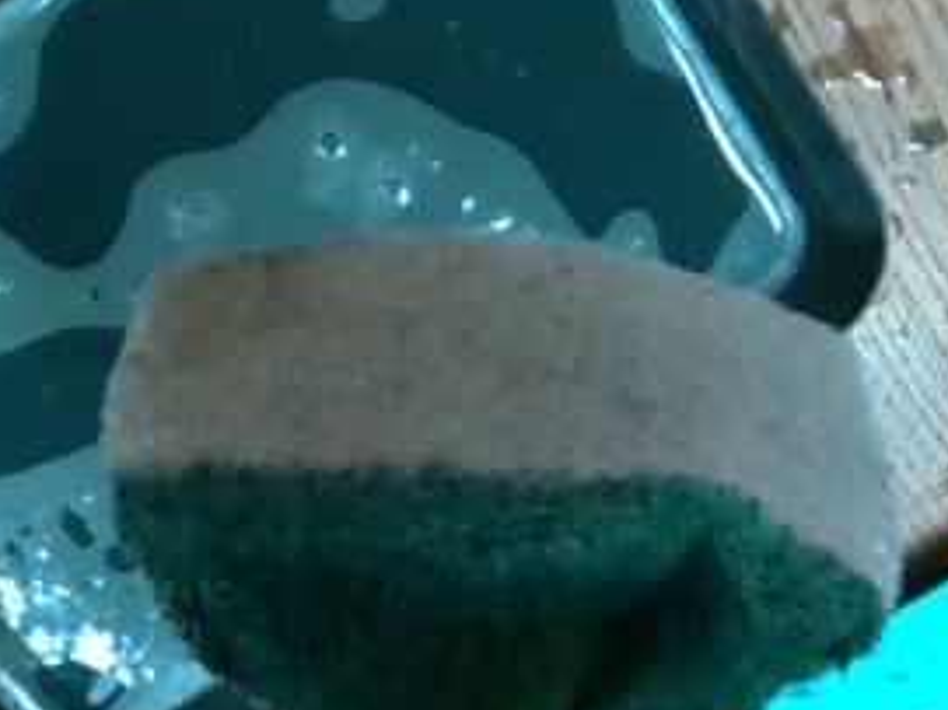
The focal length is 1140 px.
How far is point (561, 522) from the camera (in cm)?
6.6
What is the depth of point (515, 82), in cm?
28.5
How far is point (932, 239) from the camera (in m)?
0.305
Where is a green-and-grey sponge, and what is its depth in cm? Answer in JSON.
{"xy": [508, 519], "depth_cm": 6.6}
